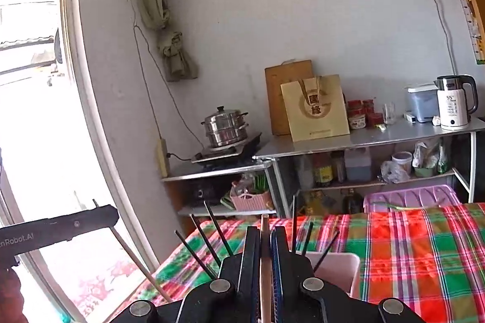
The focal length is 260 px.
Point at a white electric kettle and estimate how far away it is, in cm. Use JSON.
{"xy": [454, 102], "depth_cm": 85.8}
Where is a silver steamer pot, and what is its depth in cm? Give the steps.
Position in the image: (225, 129)
Edge pixels: (205, 130), (245, 122)
Size in pixels = sqrt((245 - 205)**2 + (130 - 122)**2) = 41 px
Real size ~ 24.3 cm
Distance = focal length * real size / size in pixels = 260 * 24.3 / 41 = 154.1 cm
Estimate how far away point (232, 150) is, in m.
1.364
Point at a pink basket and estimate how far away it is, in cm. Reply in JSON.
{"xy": [342, 272], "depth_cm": 28.9}
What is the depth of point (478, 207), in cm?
44.8
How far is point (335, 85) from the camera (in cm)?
121.4
